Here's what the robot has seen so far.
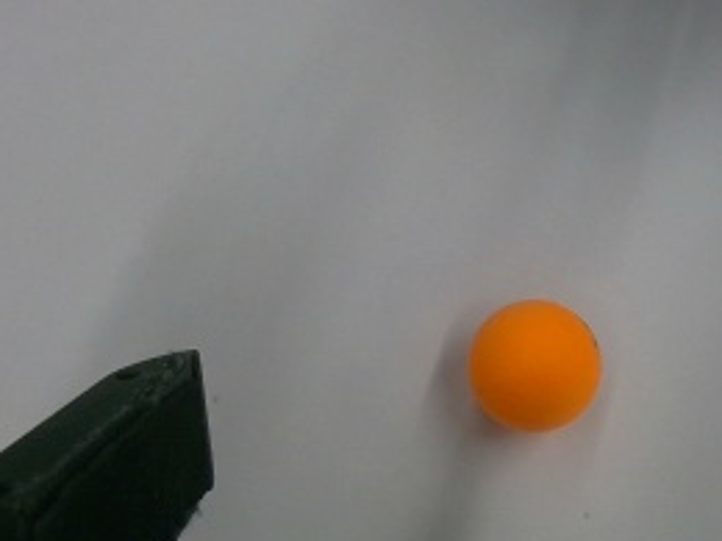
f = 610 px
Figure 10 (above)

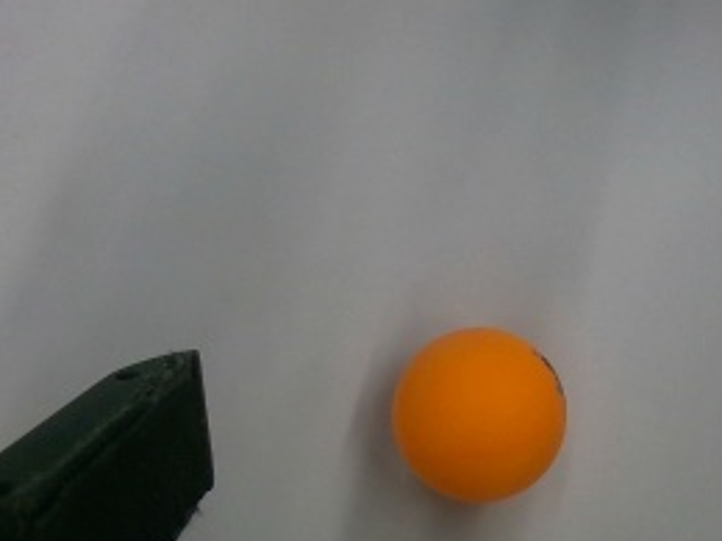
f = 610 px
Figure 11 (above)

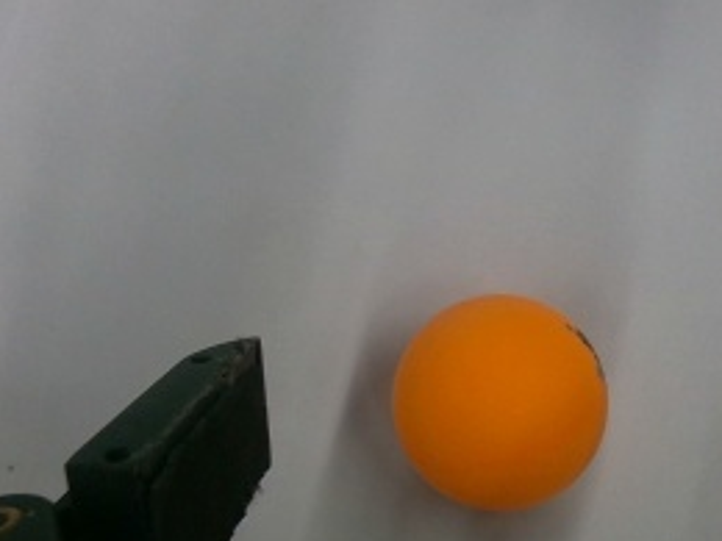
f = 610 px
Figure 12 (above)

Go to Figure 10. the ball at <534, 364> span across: 3.9 centimeters
